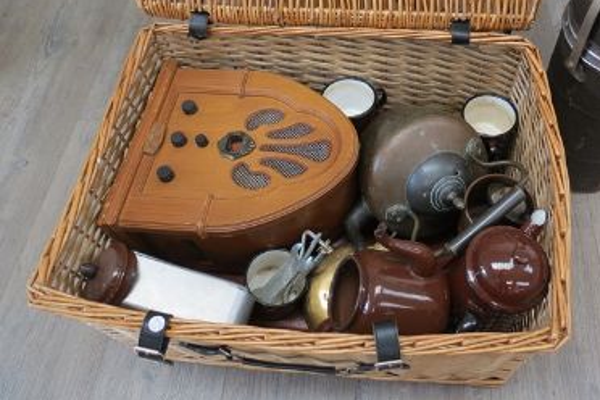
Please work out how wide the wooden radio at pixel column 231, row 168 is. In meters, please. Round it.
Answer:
0.24 m
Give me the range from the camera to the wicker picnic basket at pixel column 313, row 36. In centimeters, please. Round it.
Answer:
111 cm
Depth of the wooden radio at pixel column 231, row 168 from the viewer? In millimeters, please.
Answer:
1012 mm
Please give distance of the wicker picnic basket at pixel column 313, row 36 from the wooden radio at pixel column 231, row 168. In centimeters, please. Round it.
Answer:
22 cm
